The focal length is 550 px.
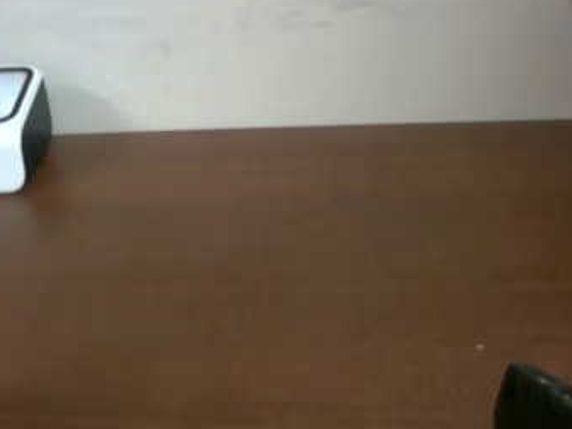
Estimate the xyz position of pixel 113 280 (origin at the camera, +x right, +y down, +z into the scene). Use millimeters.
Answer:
(-126, 47, 391)

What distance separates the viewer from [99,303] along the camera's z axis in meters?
0.369

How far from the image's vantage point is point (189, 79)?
1.947 ft

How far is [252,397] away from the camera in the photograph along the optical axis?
0.307m

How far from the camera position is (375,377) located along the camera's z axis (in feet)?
1.058

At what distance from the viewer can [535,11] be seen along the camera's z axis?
578mm

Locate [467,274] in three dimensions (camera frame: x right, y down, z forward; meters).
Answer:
(0.124, 0.042, 0.404)

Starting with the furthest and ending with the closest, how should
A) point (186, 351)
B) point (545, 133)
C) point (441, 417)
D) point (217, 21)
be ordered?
point (545, 133) → point (217, 21) → point (186, 351) → point (441, 417)

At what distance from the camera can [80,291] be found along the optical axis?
0.379 m

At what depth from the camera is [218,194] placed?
1.629 ft

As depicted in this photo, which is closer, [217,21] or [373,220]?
[373,220]

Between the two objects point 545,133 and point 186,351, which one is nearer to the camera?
point 186,351

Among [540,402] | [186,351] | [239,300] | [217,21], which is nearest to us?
[540,402]

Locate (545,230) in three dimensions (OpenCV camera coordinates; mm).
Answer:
(198, 12, 452)

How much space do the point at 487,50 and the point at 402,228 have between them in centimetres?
26.3

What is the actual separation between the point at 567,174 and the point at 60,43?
0.520 metres

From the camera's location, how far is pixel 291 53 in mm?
586

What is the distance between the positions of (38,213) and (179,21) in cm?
24.7

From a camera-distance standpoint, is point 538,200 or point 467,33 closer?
point 538,200

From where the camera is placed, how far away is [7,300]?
0.370 metres

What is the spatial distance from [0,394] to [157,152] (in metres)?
0.322

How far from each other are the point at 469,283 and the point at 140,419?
0.234m
